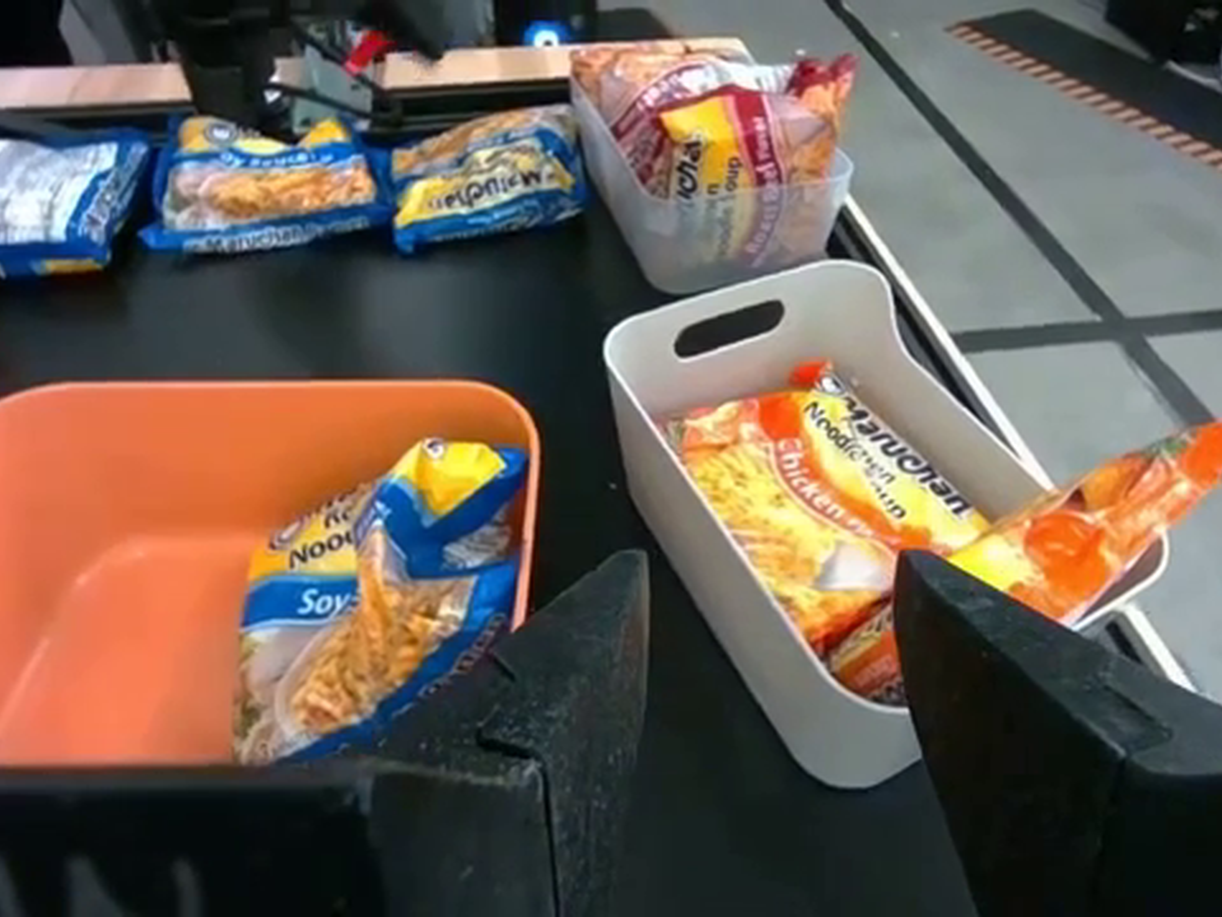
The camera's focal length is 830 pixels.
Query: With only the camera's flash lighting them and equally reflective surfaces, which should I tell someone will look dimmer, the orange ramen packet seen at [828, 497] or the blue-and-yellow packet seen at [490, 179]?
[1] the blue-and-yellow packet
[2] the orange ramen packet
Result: 1
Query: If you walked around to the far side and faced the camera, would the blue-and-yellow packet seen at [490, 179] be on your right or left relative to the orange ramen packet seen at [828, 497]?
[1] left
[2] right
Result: 2
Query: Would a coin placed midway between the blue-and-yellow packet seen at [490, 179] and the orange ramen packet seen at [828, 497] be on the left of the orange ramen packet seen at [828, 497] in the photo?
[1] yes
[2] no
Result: 1
